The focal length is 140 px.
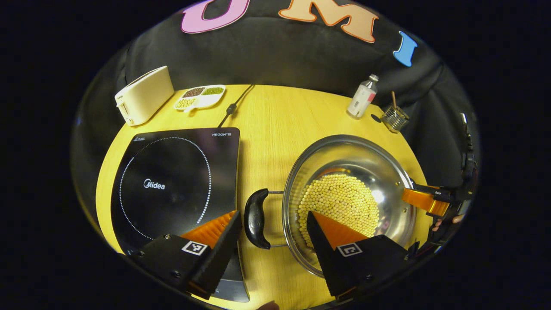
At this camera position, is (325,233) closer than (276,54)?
Yes

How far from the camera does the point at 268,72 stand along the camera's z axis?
1.349 ft

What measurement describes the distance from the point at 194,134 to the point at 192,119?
131 millimetres

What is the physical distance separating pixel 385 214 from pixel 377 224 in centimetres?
2.6

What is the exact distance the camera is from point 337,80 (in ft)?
1.398

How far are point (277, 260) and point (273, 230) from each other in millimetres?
59

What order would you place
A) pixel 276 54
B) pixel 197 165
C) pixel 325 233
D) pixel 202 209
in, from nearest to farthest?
1. pixel 325 233
2. pixel 202 209
3. pixel 197 165
4. pixel 276 54

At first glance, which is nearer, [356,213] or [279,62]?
[356,213]

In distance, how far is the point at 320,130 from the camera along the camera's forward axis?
343 millimetres

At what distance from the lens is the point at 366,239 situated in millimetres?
65

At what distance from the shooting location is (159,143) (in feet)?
0.631

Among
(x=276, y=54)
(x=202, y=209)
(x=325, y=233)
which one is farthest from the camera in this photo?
(x=276, y=54)

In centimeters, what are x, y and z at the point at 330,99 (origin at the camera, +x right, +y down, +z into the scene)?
(21.2, -25.6, 46.0)

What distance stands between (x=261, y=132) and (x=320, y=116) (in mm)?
196

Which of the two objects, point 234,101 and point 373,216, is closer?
point 373,216

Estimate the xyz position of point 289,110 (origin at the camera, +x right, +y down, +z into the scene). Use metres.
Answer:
(0.038, -0.150, 0.369)

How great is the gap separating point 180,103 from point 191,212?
0.381 meters

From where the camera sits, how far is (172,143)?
0.198 meters

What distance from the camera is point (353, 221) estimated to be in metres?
0.188

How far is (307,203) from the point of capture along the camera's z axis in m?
0.201

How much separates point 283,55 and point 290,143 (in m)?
0.352

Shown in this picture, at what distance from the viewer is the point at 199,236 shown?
0.079 metres

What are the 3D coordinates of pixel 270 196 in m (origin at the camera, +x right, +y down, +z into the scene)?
(-0.008, 0.073, 0.220)
